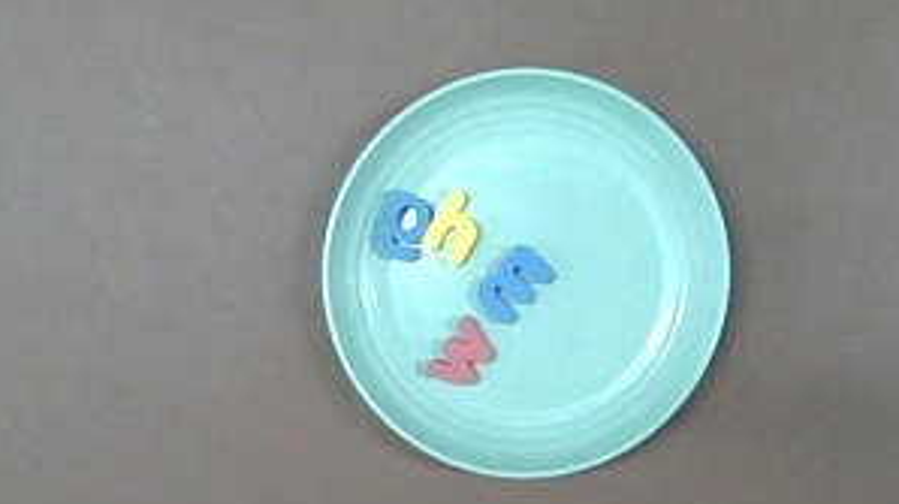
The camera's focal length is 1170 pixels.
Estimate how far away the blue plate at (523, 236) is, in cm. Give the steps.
Actual size ≈ 19.9 cm
Opposite edges: (526, 70), (526, 475)
Size in pixels = 475 - 70 = 405 px
Depth = focal length * actual size / size in pixels = 1170 * 19.9 / 405 = 57.5 cm
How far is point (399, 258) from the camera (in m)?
0.593
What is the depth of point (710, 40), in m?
0.580
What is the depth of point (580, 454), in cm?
58.7
